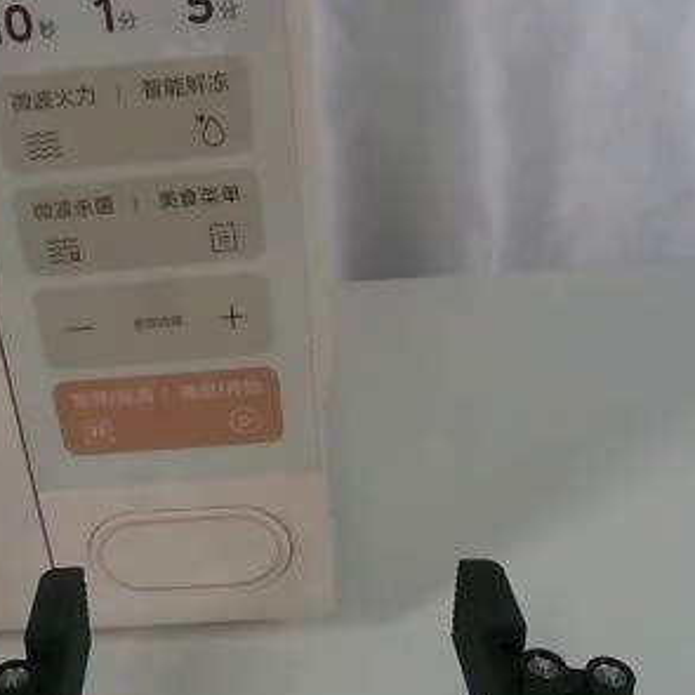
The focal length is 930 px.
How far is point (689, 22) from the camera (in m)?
0.525
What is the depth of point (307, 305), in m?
0.230
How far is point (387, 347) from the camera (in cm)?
44.3
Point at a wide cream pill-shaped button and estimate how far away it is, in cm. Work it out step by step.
Position in the image: (194, 550)
Edge pixels: (90, 548), (290, 548)
Size in pixels = 290 - 90 = 200 px
Real size ≈ 5.7 cm
Depth = focal length * real size / size in pixels = 930 * 5.7 / 200 = 26.5 cm
